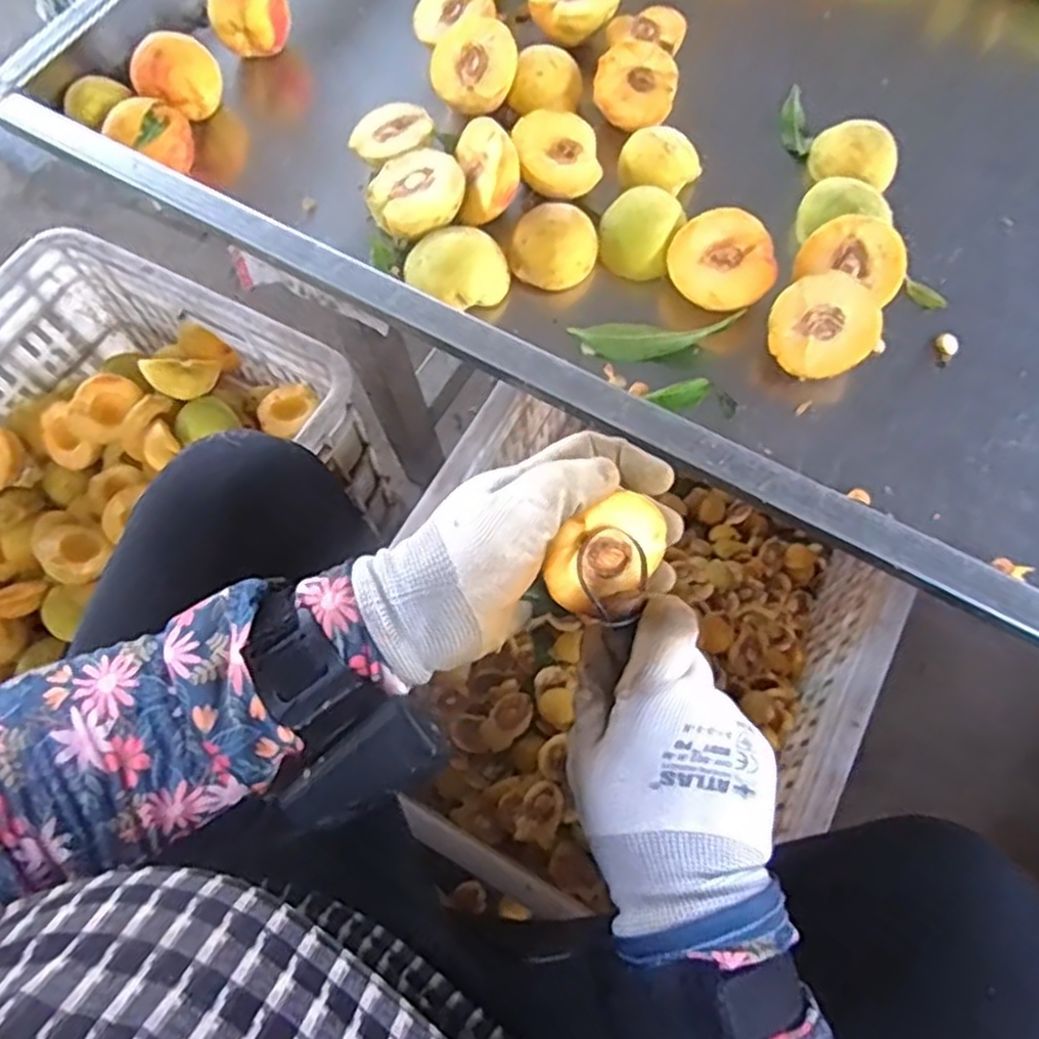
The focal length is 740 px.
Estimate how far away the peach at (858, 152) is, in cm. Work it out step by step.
Edges: (807, 156), (898, 156)
Real size ≈ 6.3 cm
Size in the image = 898 - 807 = 91 px
Distance from the camera = focal length * real size / size in the image = 740 * 6.3 / 91 = 51.2 cm
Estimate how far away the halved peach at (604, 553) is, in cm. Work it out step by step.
Edges: (615, 492), (615, 616)
Real size ≈ 5.8 cm
Size in the image = 616 - 492 = 124 px
Distance from the camera = focal length * real size / size in the image = 740 * 5.8 / 124 = 34.6 cm
